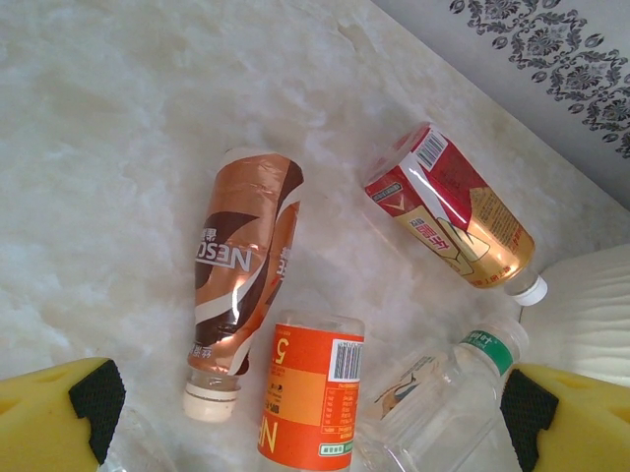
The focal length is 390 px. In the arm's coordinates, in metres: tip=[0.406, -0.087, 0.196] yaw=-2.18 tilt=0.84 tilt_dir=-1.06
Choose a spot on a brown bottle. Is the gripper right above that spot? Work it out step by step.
Brown bottle: pixel (241, 280)
Spot straight below the gripper: (198, 361)
Offset right in the picture ≈ 0.017 m
Offset up in the picture ≈ 0.045 m
Picture right, in the arm's axes = (cos(yaw), sin(yaw)) = (cos(-2.18), sin(-2.18)) = (-0.572, -0.820)
Picture up, in the arm's axes = (-sin(yaw), cos(yaw)) = (0.820, -0.572)
Move = offset right · picture right + offset up · picture up = 0.017 · (-0.572, -0.820) + 0.045 · (0.820, -0.572) = (0.027, -0.040) m
New position = tip + move = (0.406, -0.087) + (0.027, -0.040) = (0.433, -0.127) m
Distance to move = √(0.027² + (-0.040)²) = 0.048 m
Lined up (within 0.02 m)? 0.048 ≥ 0.02, so no
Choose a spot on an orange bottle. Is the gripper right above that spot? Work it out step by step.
Orange bottle: pixel (310, 393)
Spot straight below the gripper: (198, 361)
Offset right in the picture ≈ 0.059 m
Offset up in the picture ≈ -0.017 m
Picture right, in the arm's axes = (cos(yaw), sin(yaw)) = (cos(-2.18), sin(-2.18)) = (-0.572, -0.820)
Picture up, in the arm's axes = (-sin(yaw), cos(yaw)) = (0.820, -0.572)
Move = offset right · picture right + offset up · picture up = 0.059 · (-0.572, -0.820) + (-0.017) · (0.820, -0.572) = (-0.048, -0.039) m
New position = tip + move = (0.406, -0.087) + (-0.048, -0.039) = (0.358, -0.126) m
Distance to move = √((-0.048)² + (-0.039)²) = 0.062 m
Lined up (within 0.02 m)? 0.062 ≥ 0.02, so no
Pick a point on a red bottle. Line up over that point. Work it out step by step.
Red bottle: pixel (453, 221)
Spot straight below the gripper: (198, 361)
Offset right in the picture ≈ 0.177 m
Offset up in the picture ≈ 0.101 m
Picture right, in the arm's axes = (cos(yaw), sin(yaw)) = (cos(-2.18), sin(-2.18)) = (-0.572, -0.820)
Picture up, in the arm's axes = (-sin(yaw), cos(yaw)) = (0.820, -0.572)
Move = offset right · picture right + offset up · picture up = 0.177 · (-0.572, -0.820) + 0.101 · (0.820, -0.572) = (-0.018, -0.203) m
New position = tip + move = (0.406, -0.087) + (-0.018, -0.203) = (0.388, -0.290) m
Distance to move = √((-0.018)² + (-0.203)²) = 0.204 m
Lined up to begin with (within 0.02 m)? 0.204 ≥ 0.02, so no
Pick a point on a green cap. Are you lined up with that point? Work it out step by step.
Green cap: pixel (489, 350)
Spot straight below the gripper: (198, 361)
Offset right in the picture ≈ 0.214 m
Offset up in the picture ≈ 0.006 m
Picture right, in the arm's axes = (cos(yaw), sin(yaw)) = (cos(-2.18), sin(-2.18)) = (-0.572, -0.820)
Picture up, in the arm's axes = (-sin(yaw), cos(yaw)) = (0.820, -0.572)
Move = offset right · picture right + offset up · picture up = 0.214 · (-0.572, -0.820) + 0.006 · (0.820, -0.572) = (-0.117, -0.179) m
New position = tip + move = (0.406, -0.087) + (-0.117, -0.179) = (0.289, -0.266) m
Distance to move = √((-0.117)² + (-0.179)²) = 0.214 m
Lined up (within 0.02 m)? 0.214 ≥ 0.02, so no
